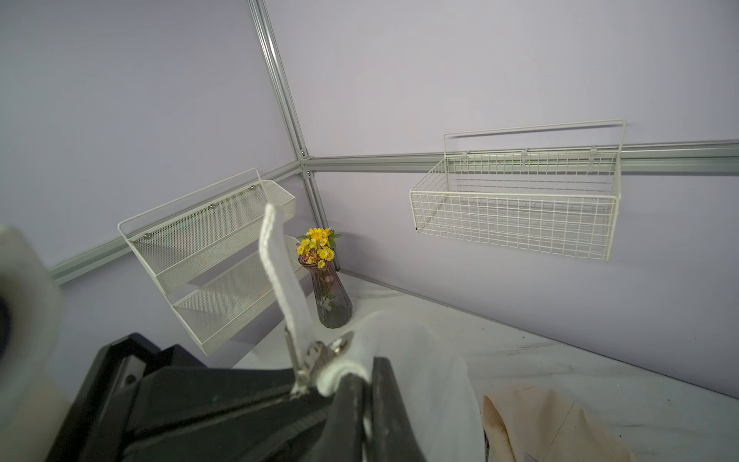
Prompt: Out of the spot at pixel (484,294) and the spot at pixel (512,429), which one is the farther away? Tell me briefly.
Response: My answer is the spot at pixel (484,294).

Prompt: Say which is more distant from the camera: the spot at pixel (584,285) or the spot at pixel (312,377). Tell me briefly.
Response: I think the spot at pixel (584,285).

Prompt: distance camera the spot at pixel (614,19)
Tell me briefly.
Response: Maybe 33.0cm.

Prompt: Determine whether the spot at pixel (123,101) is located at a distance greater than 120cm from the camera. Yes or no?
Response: No.

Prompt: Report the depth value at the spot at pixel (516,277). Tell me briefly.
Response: I'd estimate 58.2cm.

